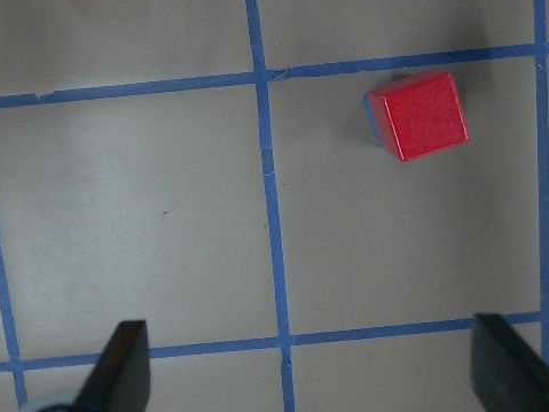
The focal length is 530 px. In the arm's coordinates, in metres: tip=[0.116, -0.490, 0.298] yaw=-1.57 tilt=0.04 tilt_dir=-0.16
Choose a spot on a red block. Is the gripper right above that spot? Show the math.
Red block: at (416, 110)
Going straight down, the gripper lands at: (280, 178)
Offset right in the picture ≈ 0.091 m
Offset up in the picture ≈ 0.058 m
Picture right, in the arm's axes = (cos(yaw), sin(yaw)) = (cos(-1.57), sin(-1.57)) = (0.001, -1.000)
Picture up, in the arm's axes = (-sin(yaw), cos(yaw)) = (1.000, 0.001)
Move = offset right × picture right + offset up × picture up = 0.091 × (0.001, -1.000) + 0.058 × (1.000, 0.001) = (0.058, -0.091) m
Goal = tip + move = (0.116, -0.490) + (0.058, -0.091) = (0.174, -0.581) m
Length of the move = √(0.058² + (-0.091)²) = 0.108 m
Lined up (within 0.02 m)? 0.108 ≥ 0.02, so no
